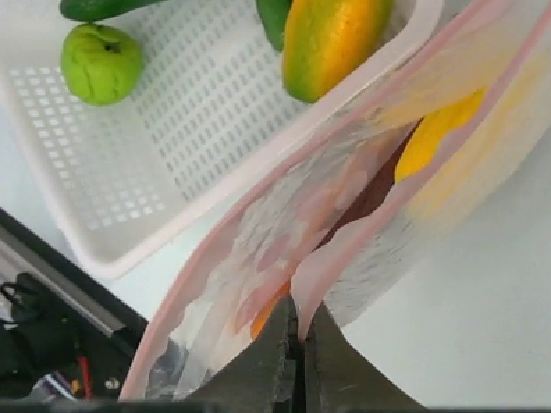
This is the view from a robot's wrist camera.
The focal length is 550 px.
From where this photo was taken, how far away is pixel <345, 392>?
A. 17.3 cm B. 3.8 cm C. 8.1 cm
C

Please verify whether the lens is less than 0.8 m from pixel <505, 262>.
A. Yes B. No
A

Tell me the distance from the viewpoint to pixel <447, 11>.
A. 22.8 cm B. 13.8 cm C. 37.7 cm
C

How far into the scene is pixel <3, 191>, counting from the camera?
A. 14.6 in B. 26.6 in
B

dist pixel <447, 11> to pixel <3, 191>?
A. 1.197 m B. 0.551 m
B

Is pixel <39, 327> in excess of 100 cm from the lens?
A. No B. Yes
A

